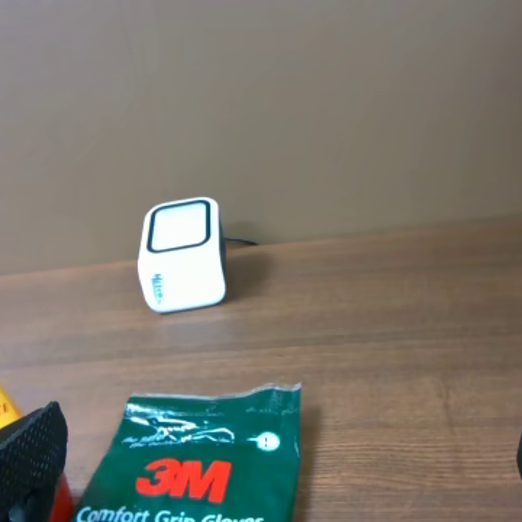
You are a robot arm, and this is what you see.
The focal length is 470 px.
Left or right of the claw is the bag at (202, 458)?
Left.
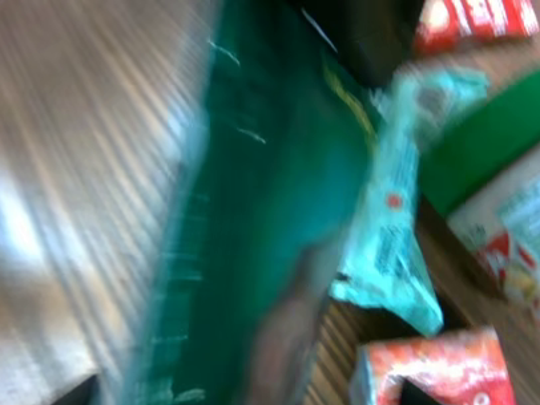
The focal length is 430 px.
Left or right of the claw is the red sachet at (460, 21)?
Right.
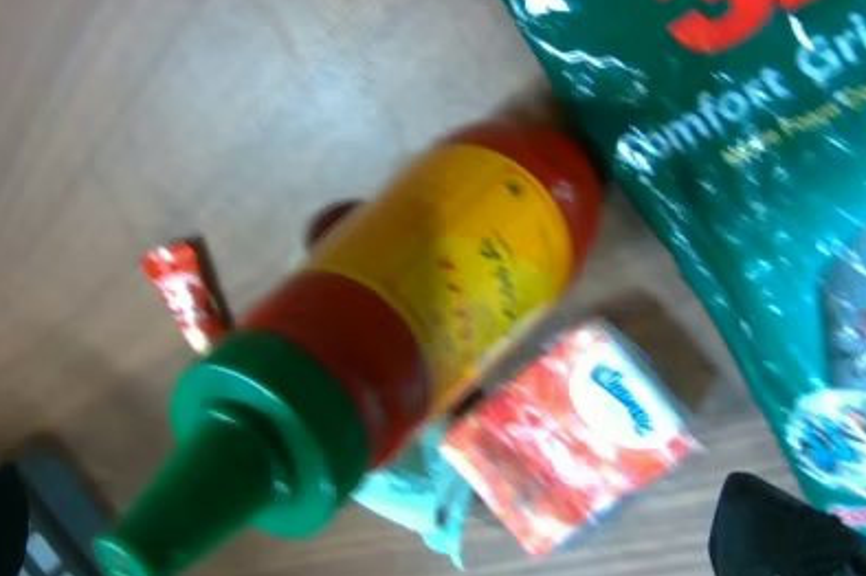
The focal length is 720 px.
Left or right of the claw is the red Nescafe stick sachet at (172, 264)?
Left.
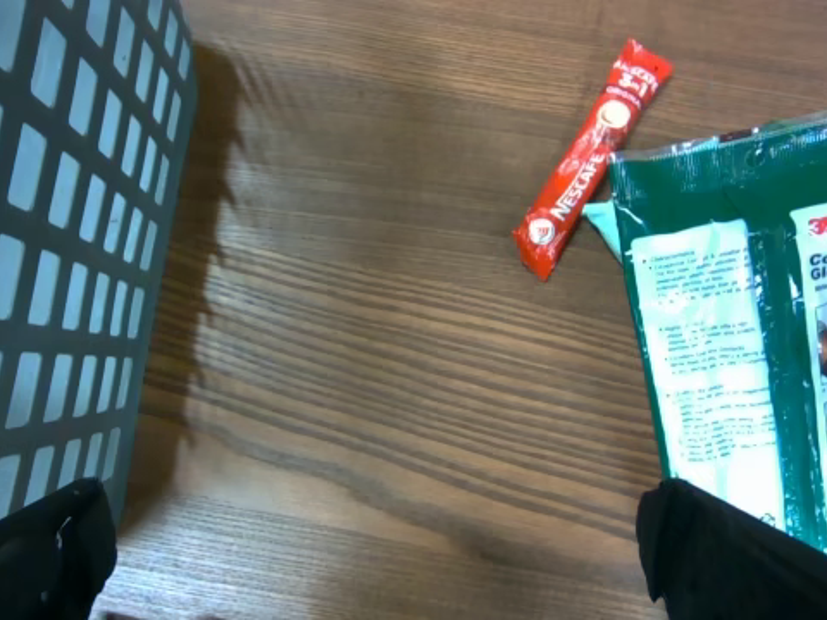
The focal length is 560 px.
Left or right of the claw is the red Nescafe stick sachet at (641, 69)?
Right.
